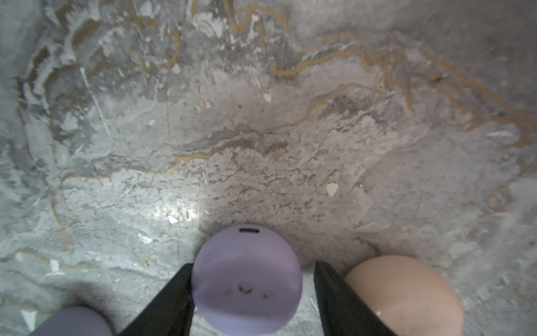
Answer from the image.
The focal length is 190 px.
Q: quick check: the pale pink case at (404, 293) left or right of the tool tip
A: right
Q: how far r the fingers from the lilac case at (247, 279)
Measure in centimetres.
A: 2.4
